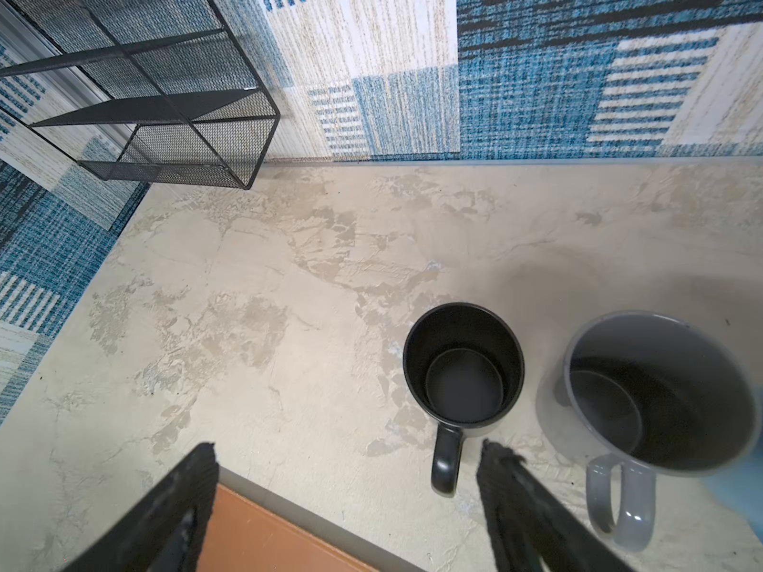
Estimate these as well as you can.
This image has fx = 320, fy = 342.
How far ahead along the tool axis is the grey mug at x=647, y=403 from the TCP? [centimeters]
11.5 cm

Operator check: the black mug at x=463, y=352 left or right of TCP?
Right

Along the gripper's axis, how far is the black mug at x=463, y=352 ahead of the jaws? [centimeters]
19.1 cm

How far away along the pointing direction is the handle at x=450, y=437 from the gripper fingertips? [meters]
0.090 m

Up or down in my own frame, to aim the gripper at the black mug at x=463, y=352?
Down

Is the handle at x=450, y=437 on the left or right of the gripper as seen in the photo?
Right

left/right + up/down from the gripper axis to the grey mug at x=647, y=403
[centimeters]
Right by 22.9 cm, then down by 10.0 cm

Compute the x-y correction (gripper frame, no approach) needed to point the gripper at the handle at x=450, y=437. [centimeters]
Right by 7.2 cm, then down by 10.1 cm

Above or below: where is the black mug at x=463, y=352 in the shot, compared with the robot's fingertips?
Above

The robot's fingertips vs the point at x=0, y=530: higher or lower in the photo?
Higher

